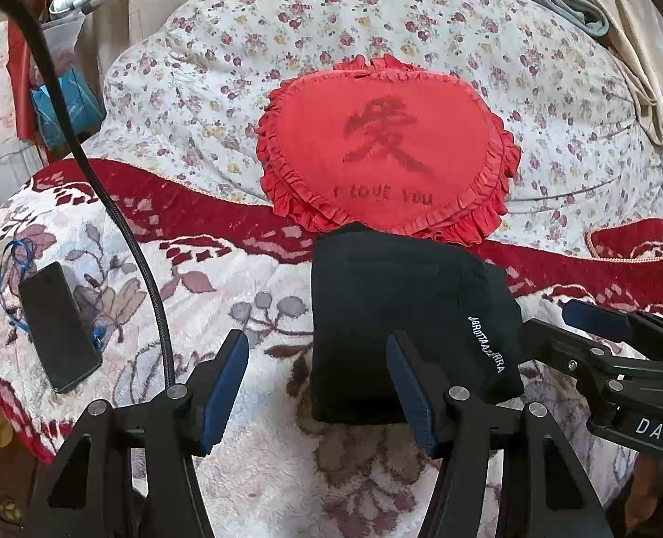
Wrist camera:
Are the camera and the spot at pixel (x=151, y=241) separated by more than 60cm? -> nope
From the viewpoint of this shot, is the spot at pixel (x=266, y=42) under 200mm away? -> nope
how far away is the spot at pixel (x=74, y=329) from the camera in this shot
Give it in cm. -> roughly 22.1cm
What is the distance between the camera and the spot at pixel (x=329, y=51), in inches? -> roughly 17.3in
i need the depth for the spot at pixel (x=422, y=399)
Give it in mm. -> roughly 77mm
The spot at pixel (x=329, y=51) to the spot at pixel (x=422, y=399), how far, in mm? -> roughly 588mm
